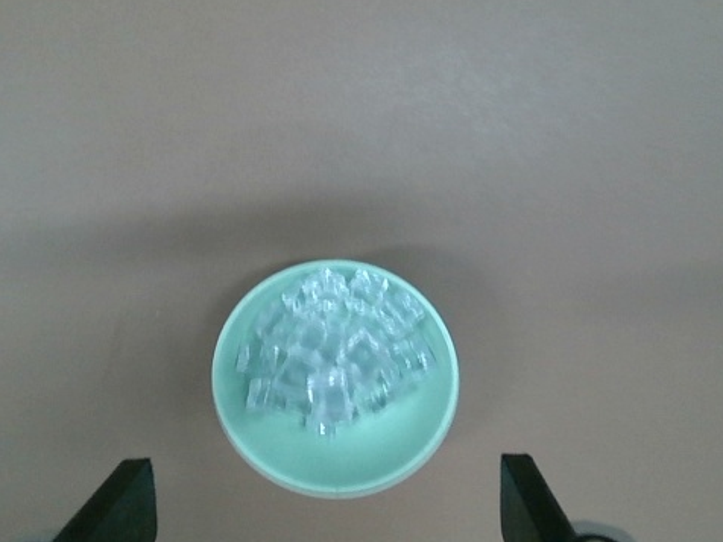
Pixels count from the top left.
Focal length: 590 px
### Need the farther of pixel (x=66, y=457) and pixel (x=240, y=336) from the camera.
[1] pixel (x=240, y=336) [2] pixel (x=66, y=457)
[2]

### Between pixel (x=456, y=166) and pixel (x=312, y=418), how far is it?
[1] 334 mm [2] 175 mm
[2]

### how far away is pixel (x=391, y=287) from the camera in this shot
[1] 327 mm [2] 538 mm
[1]

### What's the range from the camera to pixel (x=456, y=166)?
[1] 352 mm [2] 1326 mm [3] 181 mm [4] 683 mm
[1]

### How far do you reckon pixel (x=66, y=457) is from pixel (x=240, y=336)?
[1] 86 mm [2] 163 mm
[2]

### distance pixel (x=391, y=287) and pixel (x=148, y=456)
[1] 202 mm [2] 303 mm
[1]

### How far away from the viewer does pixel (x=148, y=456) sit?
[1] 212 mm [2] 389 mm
[2]

